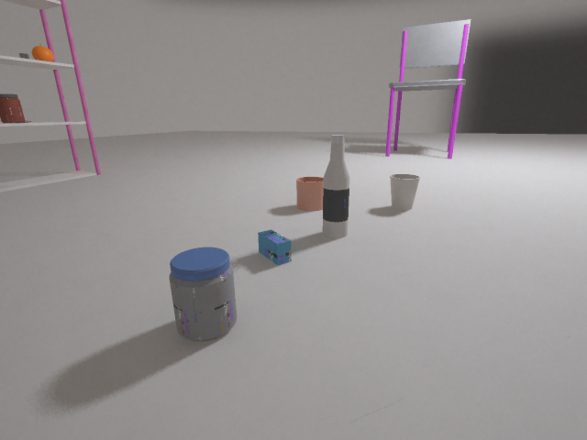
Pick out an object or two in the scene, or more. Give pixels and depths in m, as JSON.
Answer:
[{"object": "mug", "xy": [309, 193], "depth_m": 0.932}, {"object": "bottle", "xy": [336, 192], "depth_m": 0.703}, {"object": "box", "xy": [274, 247], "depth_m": 0.603}, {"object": "cup", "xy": [404, 191], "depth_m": 0.920}]

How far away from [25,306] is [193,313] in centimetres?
30.7

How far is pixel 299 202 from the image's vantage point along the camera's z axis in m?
0.959

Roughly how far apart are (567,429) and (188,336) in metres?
0.400

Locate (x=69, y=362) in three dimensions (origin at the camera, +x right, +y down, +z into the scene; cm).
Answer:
(-26.5, 16.8, 37.4)

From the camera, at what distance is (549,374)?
0.348 meters

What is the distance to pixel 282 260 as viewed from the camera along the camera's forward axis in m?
0.610

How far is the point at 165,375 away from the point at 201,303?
0.275 ft

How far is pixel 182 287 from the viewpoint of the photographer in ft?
1.240

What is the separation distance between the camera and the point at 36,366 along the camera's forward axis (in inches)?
14.55

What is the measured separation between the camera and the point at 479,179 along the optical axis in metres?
1.370

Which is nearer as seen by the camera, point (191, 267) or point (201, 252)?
point (191, 267)

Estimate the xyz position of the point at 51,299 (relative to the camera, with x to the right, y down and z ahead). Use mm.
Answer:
(-386, 127, 506)

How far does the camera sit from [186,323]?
394 mm

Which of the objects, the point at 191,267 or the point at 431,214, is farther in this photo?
the point at 431,214

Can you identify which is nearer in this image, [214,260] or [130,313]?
[214,260]

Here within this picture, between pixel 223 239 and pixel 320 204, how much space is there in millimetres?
336

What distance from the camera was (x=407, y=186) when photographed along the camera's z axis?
2.992 ft
